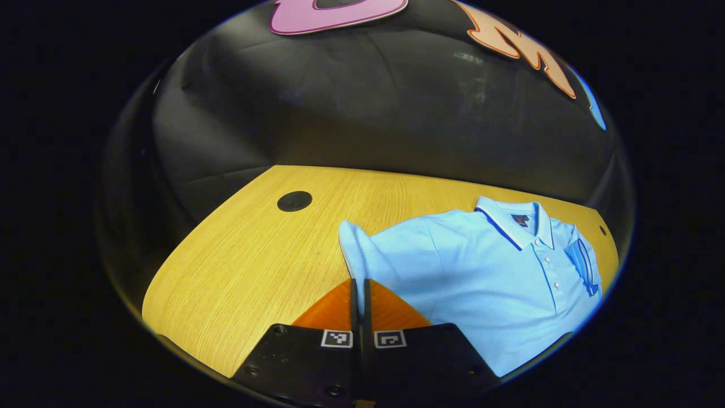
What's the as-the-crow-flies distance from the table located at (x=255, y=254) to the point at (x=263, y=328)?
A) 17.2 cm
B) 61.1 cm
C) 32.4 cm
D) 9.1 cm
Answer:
D)
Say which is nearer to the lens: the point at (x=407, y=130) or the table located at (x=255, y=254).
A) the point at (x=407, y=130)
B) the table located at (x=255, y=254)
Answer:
B)
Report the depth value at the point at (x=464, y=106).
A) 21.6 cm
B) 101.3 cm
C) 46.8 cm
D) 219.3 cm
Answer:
A)
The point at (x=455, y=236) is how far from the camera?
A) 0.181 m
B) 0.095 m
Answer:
A)
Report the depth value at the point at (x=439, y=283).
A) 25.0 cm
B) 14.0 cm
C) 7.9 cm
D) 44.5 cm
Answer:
B)
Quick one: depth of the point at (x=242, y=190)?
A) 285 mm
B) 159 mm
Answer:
A)
